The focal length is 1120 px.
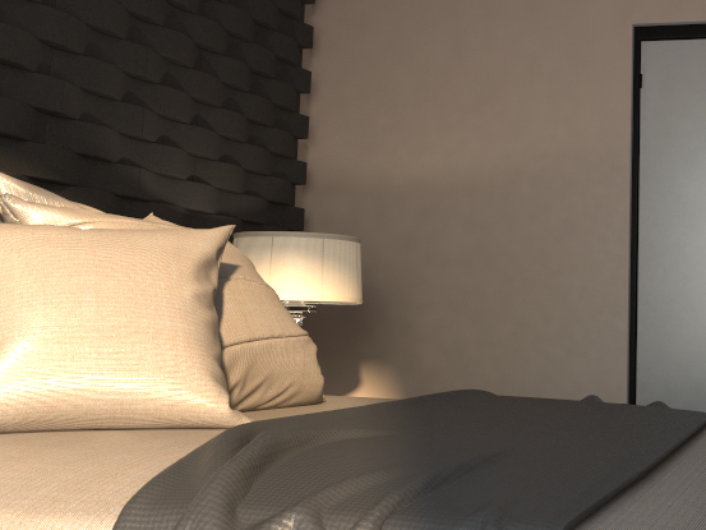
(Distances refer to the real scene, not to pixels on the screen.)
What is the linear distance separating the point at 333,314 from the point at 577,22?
5.42 ft

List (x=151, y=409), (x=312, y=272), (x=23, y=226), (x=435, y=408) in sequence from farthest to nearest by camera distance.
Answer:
1. (x=312, y=272)
2. (x=435, y=408)
3. (x=23, y=226)
4. (x=151, y=409)

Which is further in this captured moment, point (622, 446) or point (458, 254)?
point (458, 254)

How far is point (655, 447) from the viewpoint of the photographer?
177cm

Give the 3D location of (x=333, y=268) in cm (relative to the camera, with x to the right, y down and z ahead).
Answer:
(-6, 1, 386)

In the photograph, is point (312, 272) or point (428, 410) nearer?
point (428, 410)

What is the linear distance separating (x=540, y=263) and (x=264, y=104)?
1.29 metres

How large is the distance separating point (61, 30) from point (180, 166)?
0.72 meters

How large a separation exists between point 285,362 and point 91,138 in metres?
1.47

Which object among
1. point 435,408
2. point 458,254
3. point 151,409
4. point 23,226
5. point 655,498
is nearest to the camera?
point 655,498

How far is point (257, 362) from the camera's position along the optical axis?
2.36 metres

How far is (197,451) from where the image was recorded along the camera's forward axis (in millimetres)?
1603

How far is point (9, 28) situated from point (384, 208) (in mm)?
2029

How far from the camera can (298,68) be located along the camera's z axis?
490 cm

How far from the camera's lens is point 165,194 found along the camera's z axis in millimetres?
4053

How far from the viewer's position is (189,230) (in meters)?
2.23

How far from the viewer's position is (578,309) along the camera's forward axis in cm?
458

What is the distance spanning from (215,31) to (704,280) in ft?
6.98

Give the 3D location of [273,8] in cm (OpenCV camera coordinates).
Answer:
(-32, -104, 466)

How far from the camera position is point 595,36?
463 cm

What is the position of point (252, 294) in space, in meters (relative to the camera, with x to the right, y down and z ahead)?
(-0.20, 0.06, 2.45)

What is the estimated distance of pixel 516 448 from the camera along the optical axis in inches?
64.8

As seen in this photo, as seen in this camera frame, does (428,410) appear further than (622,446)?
Yes
